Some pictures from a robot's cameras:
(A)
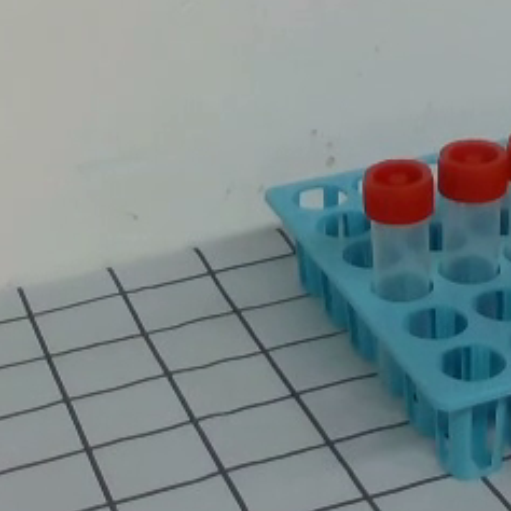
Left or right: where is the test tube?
Right
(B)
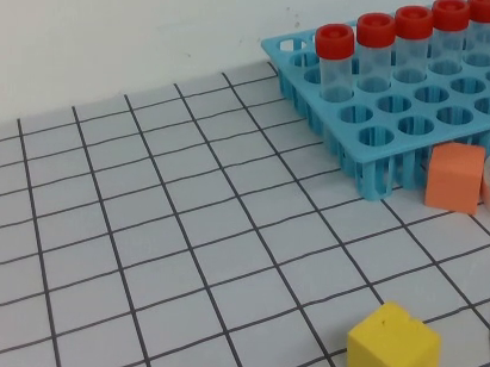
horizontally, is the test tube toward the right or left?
Right
